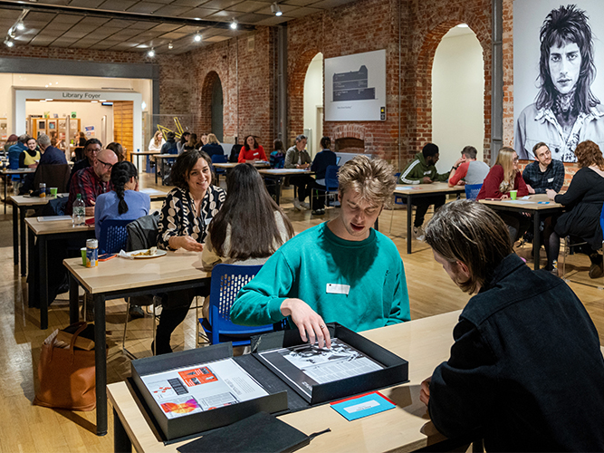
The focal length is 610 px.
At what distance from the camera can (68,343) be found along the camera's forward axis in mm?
3410

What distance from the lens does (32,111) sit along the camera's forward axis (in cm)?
2234

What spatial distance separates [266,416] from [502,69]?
893cm

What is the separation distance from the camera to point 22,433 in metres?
3.13

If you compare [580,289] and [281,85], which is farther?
[281,85]

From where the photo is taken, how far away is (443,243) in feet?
5.06

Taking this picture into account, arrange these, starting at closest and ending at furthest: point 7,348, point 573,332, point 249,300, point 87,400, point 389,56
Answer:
point 573,332 → point 249,300 → point 87,400 → point 7,348 → point 389,56

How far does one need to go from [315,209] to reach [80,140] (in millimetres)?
8565

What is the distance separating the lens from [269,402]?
5.00ft

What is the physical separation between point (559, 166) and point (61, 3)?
32.8ft

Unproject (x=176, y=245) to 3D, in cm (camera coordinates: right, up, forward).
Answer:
(-80, -12, 392)

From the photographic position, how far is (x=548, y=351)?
135cm

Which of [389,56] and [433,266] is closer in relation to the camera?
[433,266]

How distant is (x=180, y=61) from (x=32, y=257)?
52.9 ft

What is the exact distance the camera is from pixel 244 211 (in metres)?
3.23

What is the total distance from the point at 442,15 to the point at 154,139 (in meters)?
11.7

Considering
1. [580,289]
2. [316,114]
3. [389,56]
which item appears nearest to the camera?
[580,289]

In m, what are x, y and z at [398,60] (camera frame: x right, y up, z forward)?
(1.82, 3.13, 11.42)

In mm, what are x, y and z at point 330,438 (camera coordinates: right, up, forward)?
(69, -499, 1437)

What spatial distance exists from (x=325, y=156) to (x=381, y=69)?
216 cm

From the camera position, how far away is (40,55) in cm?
1856

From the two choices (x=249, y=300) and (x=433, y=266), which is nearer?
(x=249, y=300)

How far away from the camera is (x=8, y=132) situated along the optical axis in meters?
20.0
